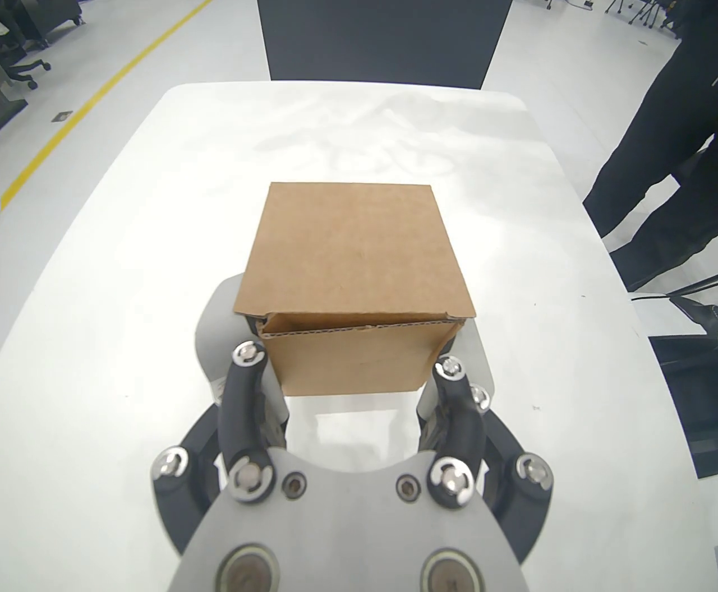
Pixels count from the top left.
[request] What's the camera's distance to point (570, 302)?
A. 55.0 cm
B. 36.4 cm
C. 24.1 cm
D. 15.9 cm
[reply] C
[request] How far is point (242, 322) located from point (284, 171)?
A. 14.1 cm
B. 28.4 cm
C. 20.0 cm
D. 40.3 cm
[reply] B
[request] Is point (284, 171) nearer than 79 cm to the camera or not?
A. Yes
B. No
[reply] A
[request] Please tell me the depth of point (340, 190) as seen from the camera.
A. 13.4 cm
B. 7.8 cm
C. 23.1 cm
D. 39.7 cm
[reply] A
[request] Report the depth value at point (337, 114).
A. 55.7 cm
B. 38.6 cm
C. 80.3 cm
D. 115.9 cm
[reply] B
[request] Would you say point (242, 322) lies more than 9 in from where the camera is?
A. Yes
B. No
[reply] B
